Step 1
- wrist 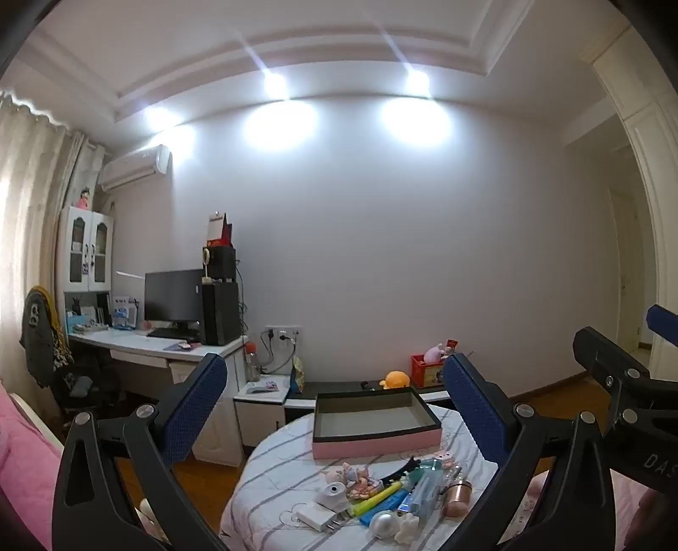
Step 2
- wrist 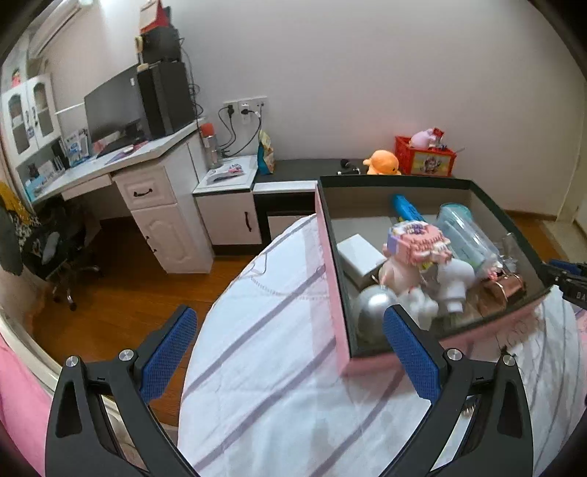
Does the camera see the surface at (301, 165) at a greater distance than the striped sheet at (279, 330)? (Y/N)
Y
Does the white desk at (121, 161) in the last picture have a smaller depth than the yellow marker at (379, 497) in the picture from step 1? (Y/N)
N
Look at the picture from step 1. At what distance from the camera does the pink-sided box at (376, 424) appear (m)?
0.59 meters
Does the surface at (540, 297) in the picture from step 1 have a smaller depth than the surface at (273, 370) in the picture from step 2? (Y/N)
N
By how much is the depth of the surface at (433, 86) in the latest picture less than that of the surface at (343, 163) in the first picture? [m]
0.84 meters
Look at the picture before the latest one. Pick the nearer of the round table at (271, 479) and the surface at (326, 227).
the round table at (271, 479)
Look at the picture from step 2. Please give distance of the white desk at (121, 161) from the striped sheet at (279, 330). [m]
0.96 meters
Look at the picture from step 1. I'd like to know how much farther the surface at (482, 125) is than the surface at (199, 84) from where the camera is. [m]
0.32 meters
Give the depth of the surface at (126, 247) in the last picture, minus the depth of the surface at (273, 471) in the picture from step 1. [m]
1.04 meters
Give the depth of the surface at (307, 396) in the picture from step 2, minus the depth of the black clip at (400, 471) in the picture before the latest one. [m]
-0.21 meters
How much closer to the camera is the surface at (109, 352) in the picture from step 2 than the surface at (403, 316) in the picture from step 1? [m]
0.86 meters
